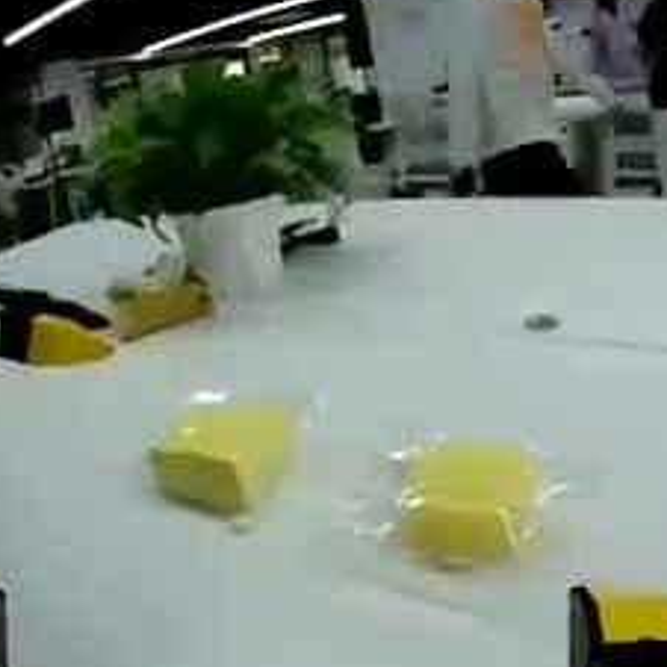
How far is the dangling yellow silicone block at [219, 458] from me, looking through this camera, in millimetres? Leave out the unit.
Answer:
413
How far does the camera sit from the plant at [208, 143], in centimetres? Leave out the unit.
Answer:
77.9
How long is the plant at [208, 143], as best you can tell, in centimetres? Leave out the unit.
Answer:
36.1
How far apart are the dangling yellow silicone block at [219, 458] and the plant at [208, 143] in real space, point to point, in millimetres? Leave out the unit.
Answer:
493
